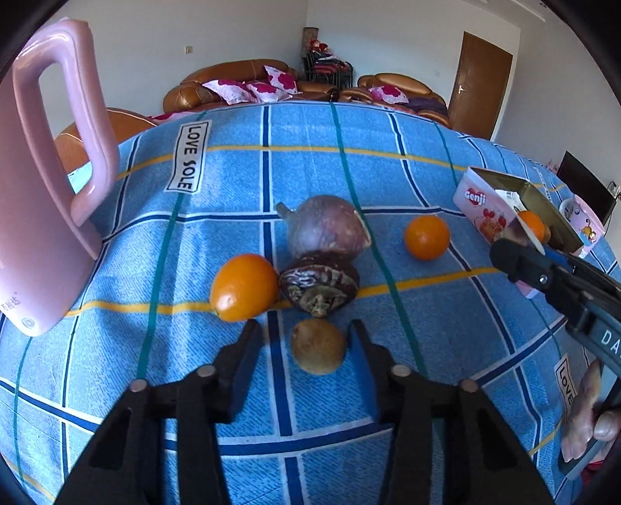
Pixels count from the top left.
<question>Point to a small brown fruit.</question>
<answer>[318, 346]</answer>
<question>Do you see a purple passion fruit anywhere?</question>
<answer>Yes</answer>
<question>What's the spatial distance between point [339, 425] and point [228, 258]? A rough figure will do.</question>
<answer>I'd say 12cm.</answer>
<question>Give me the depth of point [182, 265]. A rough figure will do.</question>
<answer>15cm.</answer>
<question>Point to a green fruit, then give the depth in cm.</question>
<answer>I can't tell, because I don't see any green fruit.</answer>
